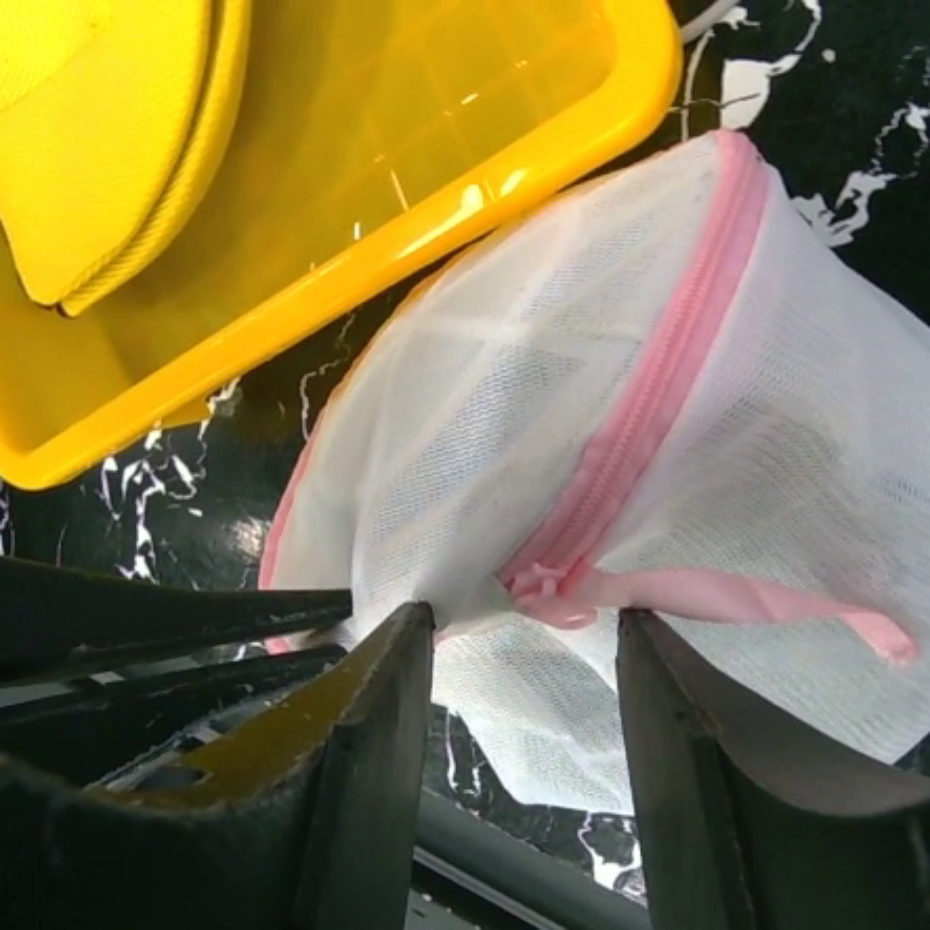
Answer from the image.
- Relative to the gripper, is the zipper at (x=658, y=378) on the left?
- no
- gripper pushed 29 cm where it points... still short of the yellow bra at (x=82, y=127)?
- no
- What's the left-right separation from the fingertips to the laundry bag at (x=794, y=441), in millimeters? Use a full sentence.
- The off-center distance of the laundry bag at (x=794, y=441) from the gripper centerline is 47 mm to the right.
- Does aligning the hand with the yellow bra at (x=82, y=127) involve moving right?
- no
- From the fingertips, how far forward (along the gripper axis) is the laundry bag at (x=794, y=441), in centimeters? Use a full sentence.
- In the pointing direction, the distance still to close between the jaws and the laundry bag at (x=794, y=441) is 1.8 cm.
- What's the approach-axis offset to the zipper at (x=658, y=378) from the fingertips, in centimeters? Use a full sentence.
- Measured along the approach axis, the fingertips are short of the zipper at (x=658, y=378) by 1.9 cm.
